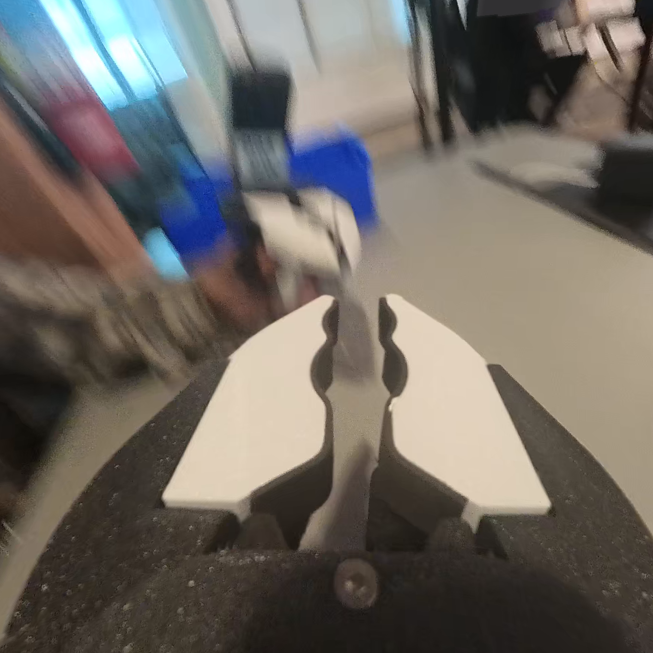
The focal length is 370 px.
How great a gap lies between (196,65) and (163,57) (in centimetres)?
30.8

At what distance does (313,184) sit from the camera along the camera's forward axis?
29.7cm

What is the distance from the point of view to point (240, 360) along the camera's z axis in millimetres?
97

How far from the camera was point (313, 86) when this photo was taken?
4.546 m

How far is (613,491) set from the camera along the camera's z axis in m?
0.061

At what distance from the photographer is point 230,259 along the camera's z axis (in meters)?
0.294

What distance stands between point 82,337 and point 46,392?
0.407ft

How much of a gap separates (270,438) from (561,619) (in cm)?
5.3

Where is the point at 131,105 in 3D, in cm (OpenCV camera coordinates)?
(-184.6, -213.1, 377.9)

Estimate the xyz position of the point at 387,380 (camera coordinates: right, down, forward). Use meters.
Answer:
(0.018, 0.016, 0.107)

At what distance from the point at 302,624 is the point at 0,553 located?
1.134 feet

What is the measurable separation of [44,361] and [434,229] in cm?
47.5

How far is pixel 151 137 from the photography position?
10.136 ft

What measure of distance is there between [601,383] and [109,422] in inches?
15.97

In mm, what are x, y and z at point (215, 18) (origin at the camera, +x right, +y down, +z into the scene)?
(-1112, -3182, 3967)

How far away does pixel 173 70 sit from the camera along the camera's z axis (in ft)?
13.376

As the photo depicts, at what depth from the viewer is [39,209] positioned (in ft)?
2.286

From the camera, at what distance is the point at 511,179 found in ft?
1.734
